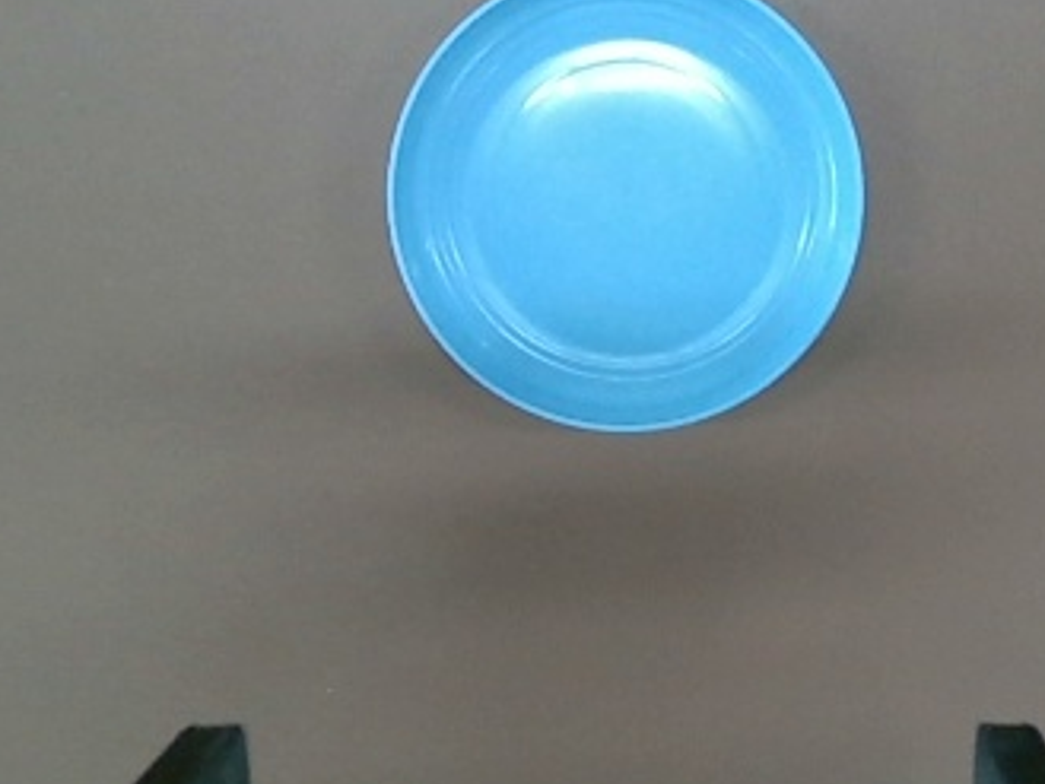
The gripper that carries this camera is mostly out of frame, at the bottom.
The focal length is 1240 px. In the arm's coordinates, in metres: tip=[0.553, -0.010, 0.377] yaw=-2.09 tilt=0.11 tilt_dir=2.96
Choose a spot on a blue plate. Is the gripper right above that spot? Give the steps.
Blue plate: pixel (630, 198)
Spot straight below the gripper: (636, 265)
Gap right in the picture: about -0.002 m
Gap up in the picture: about 0.029 m
Picture right, in the arm's axes = (cos(yaw), sin(yaw)) = (cos(-2.09), sin(-2.09)) = (-0.496, -0.868)
Picture up, in the arm's axes = (-sin(yaw), cos(yaw)) = (0.868, -0.496)
Move = gap right * picture right + gap up * picture up = -0.002 * (-0.496, -0.868) + 0.029 * (0.868, -0.496) = (0.026, -0.013) m
New position = tip + move = (0.553, -0.010) + (0.026, -0.013) = (0.579, -0.023) m
Length of the move = sqrt(0.026^2 + (-0.013)^2) = 0.029 m
Lined up (within 0.02 m)? 0.029 >= 0.02, so no
